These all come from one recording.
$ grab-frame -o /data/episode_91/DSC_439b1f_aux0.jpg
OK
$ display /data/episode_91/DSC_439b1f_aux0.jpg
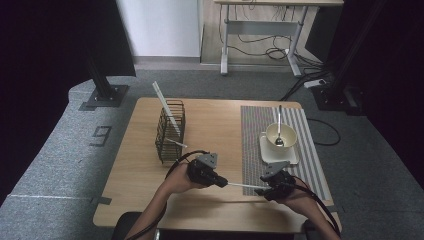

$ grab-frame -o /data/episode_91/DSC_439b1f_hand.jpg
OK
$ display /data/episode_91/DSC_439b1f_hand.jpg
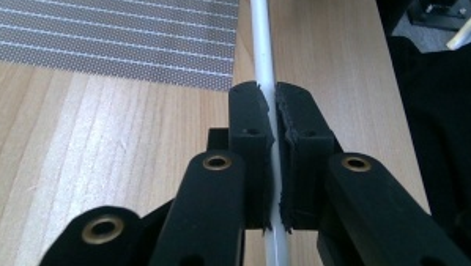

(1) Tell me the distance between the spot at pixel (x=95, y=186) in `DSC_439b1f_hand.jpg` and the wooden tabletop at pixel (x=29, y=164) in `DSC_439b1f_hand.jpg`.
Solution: 3.4 cm
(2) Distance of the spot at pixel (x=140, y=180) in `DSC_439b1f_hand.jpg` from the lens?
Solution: 17.6 cm
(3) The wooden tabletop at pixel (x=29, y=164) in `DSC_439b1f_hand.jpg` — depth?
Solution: 17.0 cm
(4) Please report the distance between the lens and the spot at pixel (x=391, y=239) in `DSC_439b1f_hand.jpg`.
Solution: 5.6 cm
